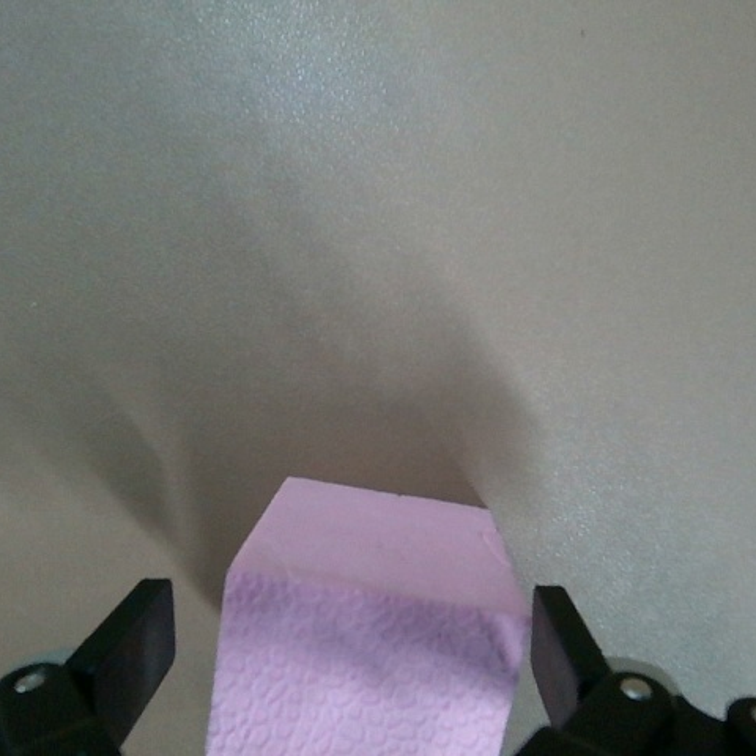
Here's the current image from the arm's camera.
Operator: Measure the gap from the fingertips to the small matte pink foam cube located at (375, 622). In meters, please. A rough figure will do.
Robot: 0.05m
